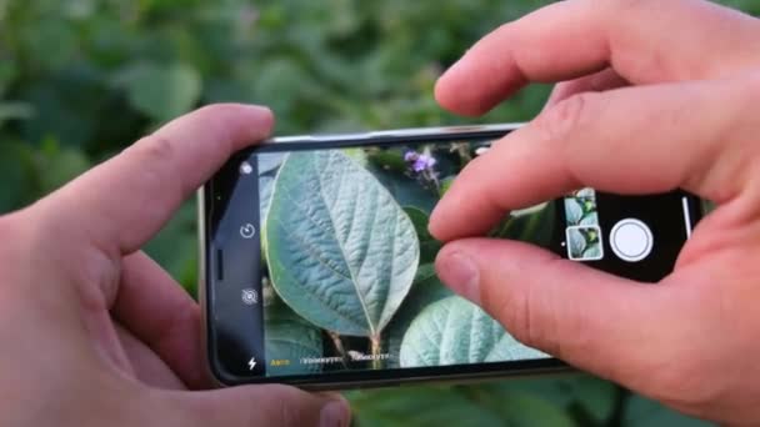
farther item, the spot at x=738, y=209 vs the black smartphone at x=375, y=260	black smartphone at x=375, y=260
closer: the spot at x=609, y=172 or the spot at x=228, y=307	spot at x=609, y=172
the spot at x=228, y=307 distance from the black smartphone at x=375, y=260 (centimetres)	4.5
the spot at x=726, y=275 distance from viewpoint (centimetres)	31.9
